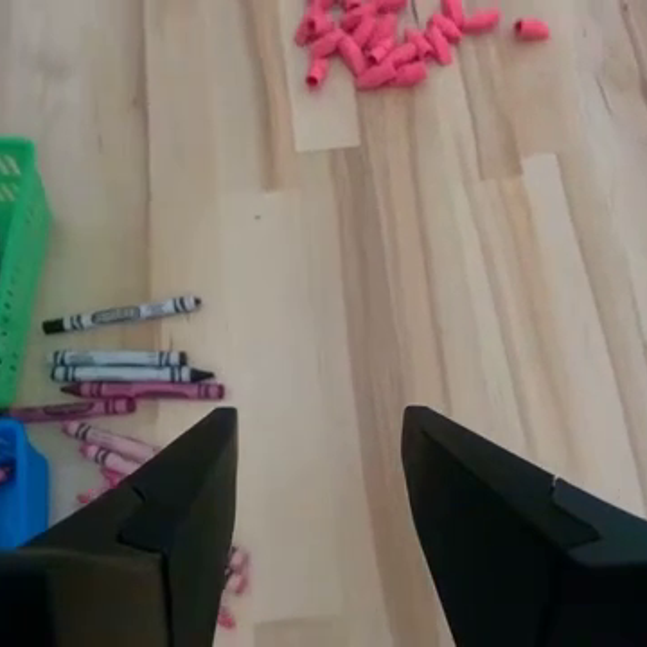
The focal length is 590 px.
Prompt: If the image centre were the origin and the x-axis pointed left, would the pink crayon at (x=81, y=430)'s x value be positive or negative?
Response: positive

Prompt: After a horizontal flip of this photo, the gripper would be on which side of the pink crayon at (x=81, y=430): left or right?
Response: left

